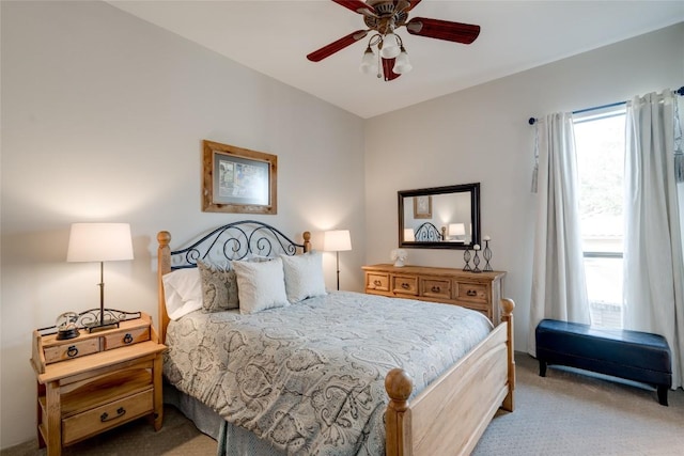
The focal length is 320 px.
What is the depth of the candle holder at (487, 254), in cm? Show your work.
Opposite edges: (487, 236), (488, 272)
True size ≈ 39.8 cm
Size in pixels = √((488 − 487)² + (272 − 236)²) = 36 px
Distance = focal length × true size ÷ size in pixels = 320 × 39.8 ÷ 36 = 353.8 cm
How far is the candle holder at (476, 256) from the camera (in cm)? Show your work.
Opposite edges: (476, 244), (476, 272)
True size ≈ 33.0 cm
Size in pixels = 272 − 244 = 28 px
Distance = focal length × true size ÷ size in pixels = 320 × 33.0 ÷ 28 = 377.1 cm
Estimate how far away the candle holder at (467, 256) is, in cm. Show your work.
Opposite edges: (467, 244), (467, 271)
True size ≈ 30.9 cm
Size in pixels = 271 − 244 = 27 px
Distance = focal length × true size ÷ size in pixels = 320 × 30.9 ÷ 27 = 366.2 cm
